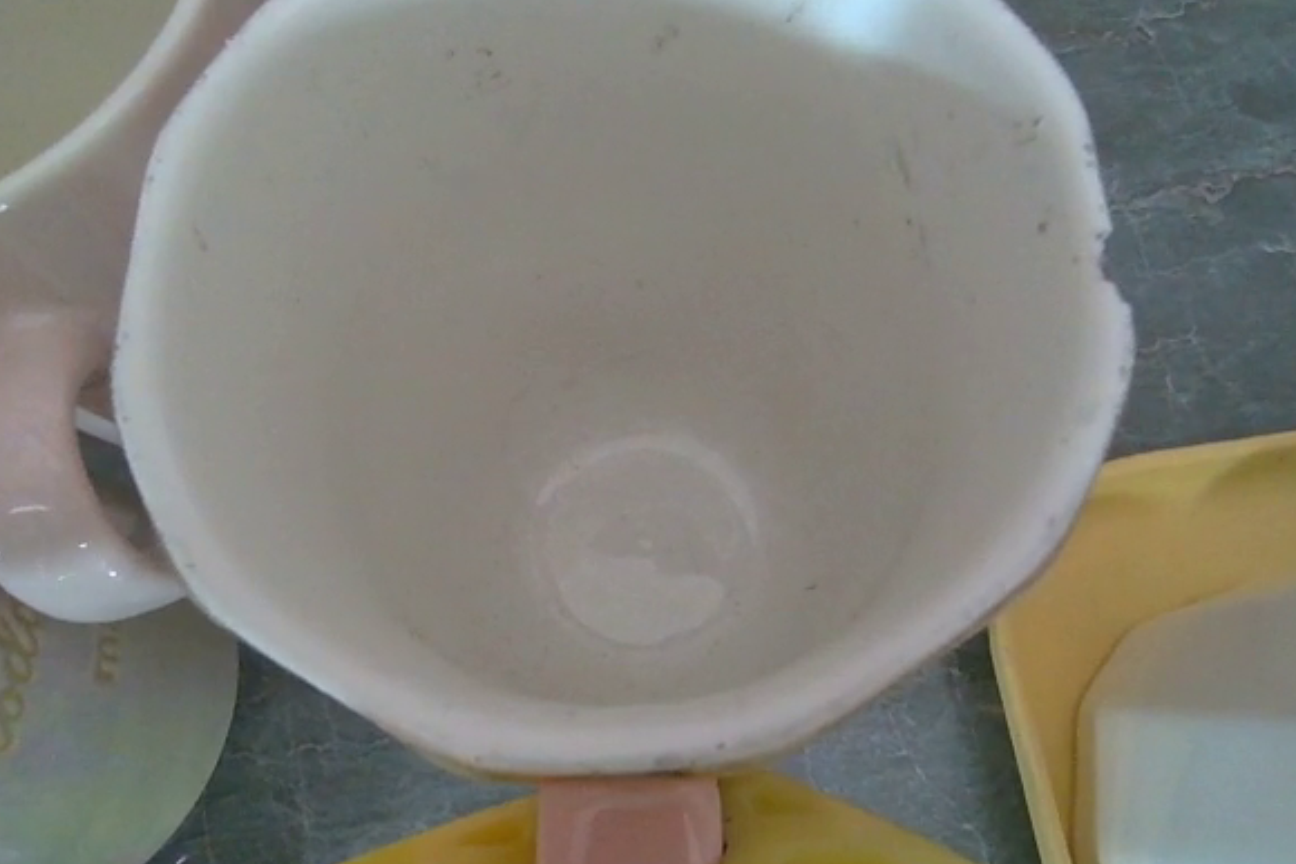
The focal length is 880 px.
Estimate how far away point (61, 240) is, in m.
0.095
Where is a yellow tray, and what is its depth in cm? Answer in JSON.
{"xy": [1178, 530], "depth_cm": 16.9}
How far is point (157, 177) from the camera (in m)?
0.075
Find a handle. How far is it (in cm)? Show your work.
Position in the image: (27, 507)
Edge pixels: (1, 317), (87, 622)
Span in the image = √((87 − 1)² + (622 − 317)²) = 317 px
Physical span ≈ 3.6 cm
Depth = focal length × physical span ÷ span in the image = 880 × 3.6 ÷ 317 = 10.0 cm
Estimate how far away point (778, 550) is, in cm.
13.1
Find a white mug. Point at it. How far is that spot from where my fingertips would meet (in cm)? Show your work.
Where the fingertips would meet: pixel (630, 814), depth ≈ 9.4 cm
White mug: pixel (622, 362), depth ≈ 13.2 cm
Forward = object depth − fingertip depth = 13.2 − 9.4 = 3.8 cm
Right of the fingertips ≈ -0.1 cm
Down from the fingertips ≈ -5.4 cm
Total distance = √(forward² + right² + down²) = √(3.8² + (-0.1)² + (-5.4)²) = 6.6 cm
